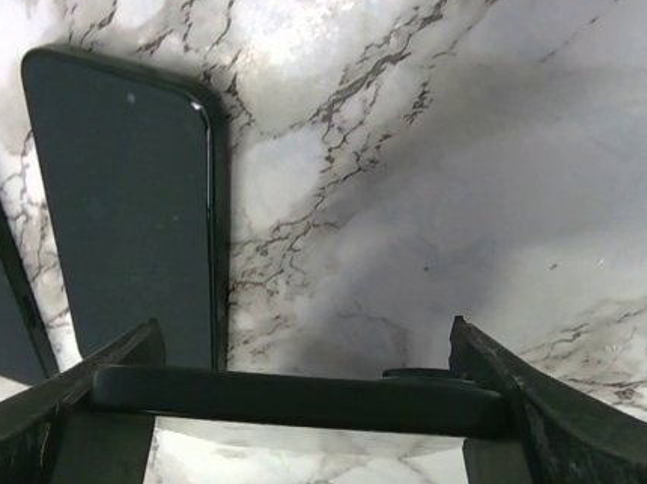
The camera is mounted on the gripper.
[request] Do you think point <382, 128> or point <191, 224> is closer to the camera? Reply in plain English.
[reply] Going with point <382, 128>.
[request] Which of these two is further from the camera: point <575, 418>, point <571, 344>? Reply in plain English.
[reply] The farther one is point <571, 344>.
[request] Which one's nearer, point <375, 358> or point <151, 399>? Reply in plain English.
[reply] Point <151, 399>, it seems.
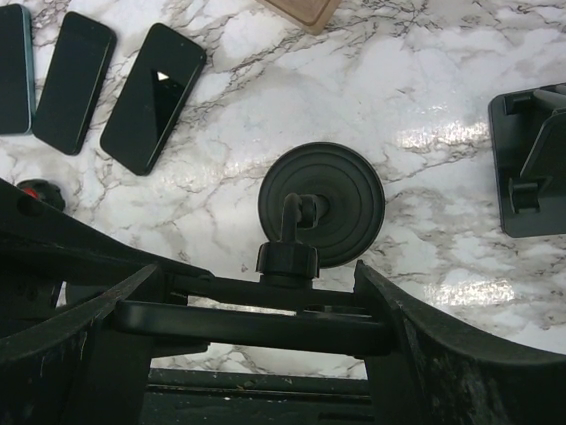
[request] Do you think point <344, 242> or point <125, 407> is closer to the camera? Reply in plain English.
[reply] Going with point <125, 407>.
[request] Which of these two is further from the camera: point <39, 22>, point <442, 107>? Reply in plain English.
[reply] The farther one is point <39, 22>.
[request] Which one's nearer, point <444, 109> or point <44, 390>? Reply in plain English.
[reply] Point <44, 390>, it seems.
